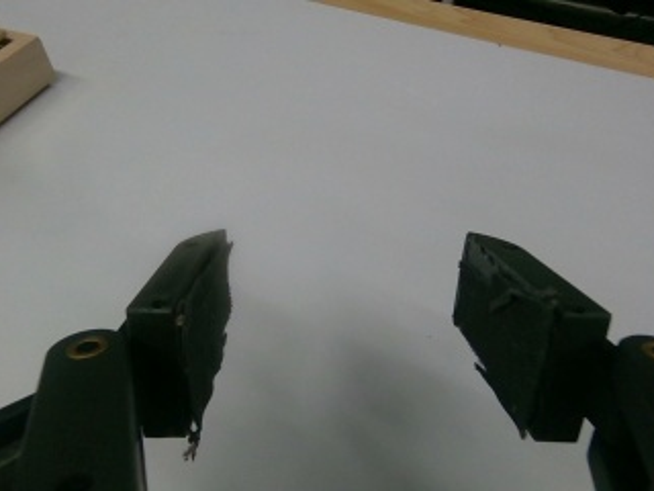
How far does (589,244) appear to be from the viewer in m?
0.21

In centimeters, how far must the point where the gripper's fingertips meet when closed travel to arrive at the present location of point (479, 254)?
3.5

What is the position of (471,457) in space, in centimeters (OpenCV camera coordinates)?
(4.6, 6.8, 14.4)

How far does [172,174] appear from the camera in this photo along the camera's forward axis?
219mm

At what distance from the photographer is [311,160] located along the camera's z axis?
23.1 centimetres

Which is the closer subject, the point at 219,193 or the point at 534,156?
the point at 219,193

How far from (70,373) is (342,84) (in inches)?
9.90

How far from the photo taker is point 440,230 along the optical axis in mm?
205

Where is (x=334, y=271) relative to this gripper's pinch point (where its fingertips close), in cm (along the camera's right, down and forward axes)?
(0.1, 0.4, 7.5)

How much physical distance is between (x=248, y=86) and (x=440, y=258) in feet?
0.53

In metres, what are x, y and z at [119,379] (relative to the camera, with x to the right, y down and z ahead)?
(-0.029, 0.019, 0.060)

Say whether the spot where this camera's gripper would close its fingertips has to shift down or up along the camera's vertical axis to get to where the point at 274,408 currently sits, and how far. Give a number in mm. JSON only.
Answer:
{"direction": "down", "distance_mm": 49}

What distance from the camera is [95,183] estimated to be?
0.21m

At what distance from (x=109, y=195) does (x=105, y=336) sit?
0.524 ft

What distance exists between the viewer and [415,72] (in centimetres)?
29.2

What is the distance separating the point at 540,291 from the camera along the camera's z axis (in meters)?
0.08

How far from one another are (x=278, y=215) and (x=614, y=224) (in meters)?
0.16

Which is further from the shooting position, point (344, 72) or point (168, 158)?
point (344, 72)

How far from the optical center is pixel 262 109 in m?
0.26

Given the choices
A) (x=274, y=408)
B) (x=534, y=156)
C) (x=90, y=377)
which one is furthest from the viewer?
(x=534, y=156)

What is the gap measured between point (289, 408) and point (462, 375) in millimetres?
63

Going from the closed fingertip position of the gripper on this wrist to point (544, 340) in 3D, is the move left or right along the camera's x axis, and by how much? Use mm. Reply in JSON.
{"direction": "right", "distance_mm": 33}

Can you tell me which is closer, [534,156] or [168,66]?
[534,156]

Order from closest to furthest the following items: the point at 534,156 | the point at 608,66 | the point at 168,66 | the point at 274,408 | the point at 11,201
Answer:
1. the point at 274,408
2. the point at 11,201
3. the point at 534,156
4. the point at 168,66
5. the point at 608,66

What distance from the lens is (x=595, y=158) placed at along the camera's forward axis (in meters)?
0.25

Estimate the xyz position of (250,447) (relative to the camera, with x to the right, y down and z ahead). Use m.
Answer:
(-0.025, 0.065, 0.141)
